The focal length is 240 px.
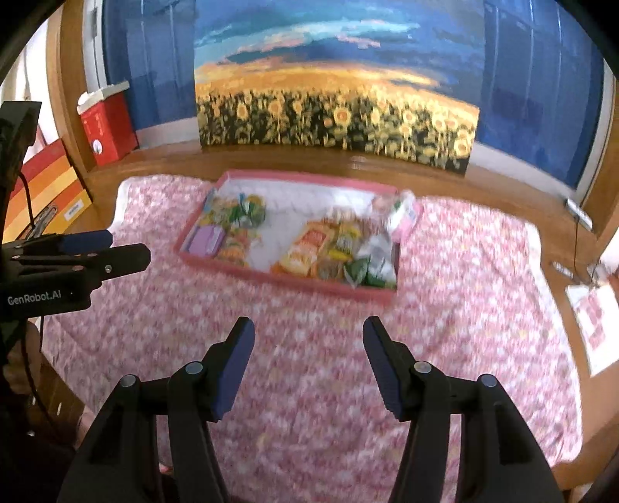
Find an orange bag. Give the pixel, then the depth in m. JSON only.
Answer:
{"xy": [306, 250], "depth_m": 0.276}

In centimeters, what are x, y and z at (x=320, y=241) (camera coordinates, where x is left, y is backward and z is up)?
(-1.3, -28.3, 2.2)

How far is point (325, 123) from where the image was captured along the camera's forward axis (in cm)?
33.4

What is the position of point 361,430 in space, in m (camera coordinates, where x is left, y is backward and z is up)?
(-0.044, -0.164, -0.147)

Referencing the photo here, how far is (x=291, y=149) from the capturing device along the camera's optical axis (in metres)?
0.362

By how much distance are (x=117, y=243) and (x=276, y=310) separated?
0.316 meters

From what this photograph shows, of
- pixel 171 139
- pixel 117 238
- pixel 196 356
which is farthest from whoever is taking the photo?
pixel 171 139

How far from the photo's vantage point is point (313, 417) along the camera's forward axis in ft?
0.573

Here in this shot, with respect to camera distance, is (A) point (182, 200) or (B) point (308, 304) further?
(A) point (182, 200)

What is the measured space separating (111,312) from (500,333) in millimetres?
504

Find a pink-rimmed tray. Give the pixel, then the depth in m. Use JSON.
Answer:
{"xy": [271, 277], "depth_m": 0.258}

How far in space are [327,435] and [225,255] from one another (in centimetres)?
22.7

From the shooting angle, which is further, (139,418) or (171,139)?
(171,139)

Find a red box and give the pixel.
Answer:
(106, 128)

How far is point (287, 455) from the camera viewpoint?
14.8cm

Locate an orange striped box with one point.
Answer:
[43, 186]

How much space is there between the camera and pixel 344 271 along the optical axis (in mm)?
264

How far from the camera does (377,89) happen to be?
278 millimetres

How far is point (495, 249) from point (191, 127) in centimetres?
66.0

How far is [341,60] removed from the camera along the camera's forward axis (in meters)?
0.260

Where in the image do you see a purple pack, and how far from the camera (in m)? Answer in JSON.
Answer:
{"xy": [209, 239], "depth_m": 0.299}

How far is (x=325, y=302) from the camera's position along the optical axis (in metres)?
0.253
